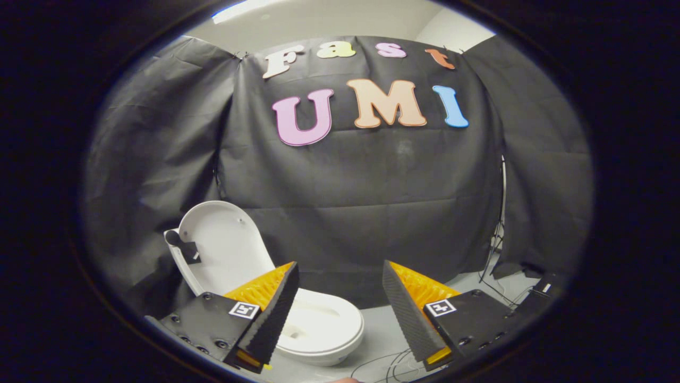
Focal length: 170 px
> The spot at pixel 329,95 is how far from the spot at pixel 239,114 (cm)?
49.3cm.
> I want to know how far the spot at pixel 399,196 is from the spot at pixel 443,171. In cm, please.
24.5cm.
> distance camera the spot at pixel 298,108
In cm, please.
68.4cm.
